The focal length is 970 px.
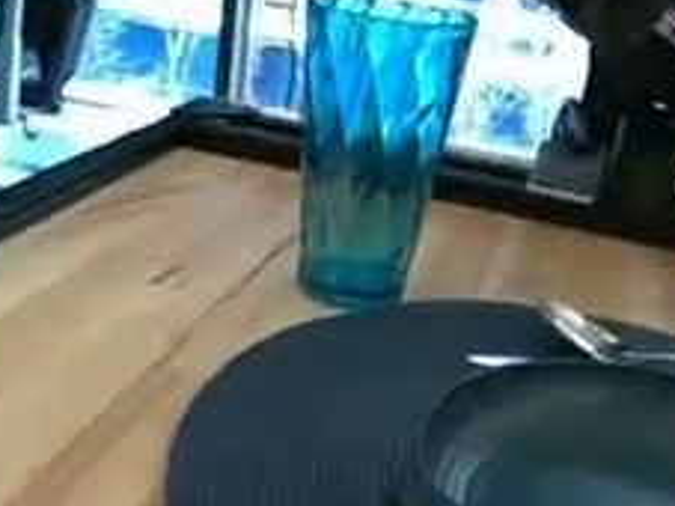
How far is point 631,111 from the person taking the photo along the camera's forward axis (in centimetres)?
69.3

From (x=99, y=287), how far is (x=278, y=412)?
159mm

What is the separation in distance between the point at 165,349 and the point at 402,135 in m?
0.163

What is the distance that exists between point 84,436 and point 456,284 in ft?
0.926

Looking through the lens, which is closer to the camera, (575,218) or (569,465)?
(569,465)

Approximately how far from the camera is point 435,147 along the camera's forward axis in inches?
20.53

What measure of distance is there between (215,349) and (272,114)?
0.414 meters

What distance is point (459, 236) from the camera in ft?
2.214

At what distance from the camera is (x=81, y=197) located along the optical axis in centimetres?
65.2

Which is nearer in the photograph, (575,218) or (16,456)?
(16,456)

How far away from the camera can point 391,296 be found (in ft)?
1.805

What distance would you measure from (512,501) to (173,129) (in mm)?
507

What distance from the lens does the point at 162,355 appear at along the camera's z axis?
1.497 ft

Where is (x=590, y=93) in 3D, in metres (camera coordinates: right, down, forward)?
(0.179, -0.111, 0.713)

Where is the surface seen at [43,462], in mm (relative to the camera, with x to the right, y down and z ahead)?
(-113, 80, 358)

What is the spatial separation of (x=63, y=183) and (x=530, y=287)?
312 millimetres

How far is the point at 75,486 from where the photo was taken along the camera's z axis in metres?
0.346

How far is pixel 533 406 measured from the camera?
41.2 cm

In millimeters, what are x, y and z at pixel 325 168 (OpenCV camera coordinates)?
(-7, -43, 519)

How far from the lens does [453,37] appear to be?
0.491 m
